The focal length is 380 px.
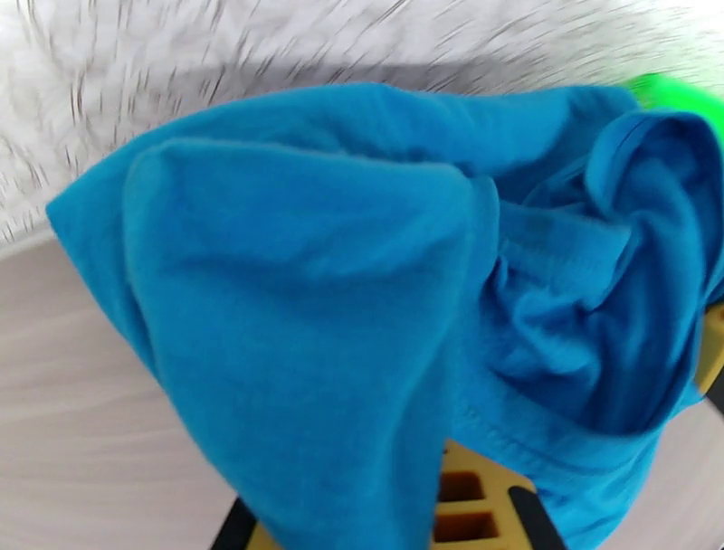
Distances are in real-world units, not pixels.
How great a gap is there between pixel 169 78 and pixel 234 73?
3.5cm

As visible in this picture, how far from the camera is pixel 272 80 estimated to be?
184 millimetres

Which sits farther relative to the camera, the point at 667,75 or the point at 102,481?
the point at 667,75

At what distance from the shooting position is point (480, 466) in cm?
6.8

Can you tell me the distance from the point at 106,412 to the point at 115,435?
15 millimetres

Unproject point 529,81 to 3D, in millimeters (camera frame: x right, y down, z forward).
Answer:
(118, -142, 246)

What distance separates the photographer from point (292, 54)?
0.559 ft

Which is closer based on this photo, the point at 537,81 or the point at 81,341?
the point at 81,341

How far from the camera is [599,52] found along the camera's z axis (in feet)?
0.710

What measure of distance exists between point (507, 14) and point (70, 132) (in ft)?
0.850

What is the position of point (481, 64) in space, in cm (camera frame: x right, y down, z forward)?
(7.0, -13.4, 21.6)

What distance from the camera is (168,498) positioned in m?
0.167

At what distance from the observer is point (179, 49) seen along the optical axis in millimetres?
137

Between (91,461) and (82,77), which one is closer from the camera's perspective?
(82,77)

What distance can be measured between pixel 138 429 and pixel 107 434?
1.00 inches

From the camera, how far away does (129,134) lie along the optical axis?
17.3 cm

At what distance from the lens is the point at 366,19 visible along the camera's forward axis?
0.161m
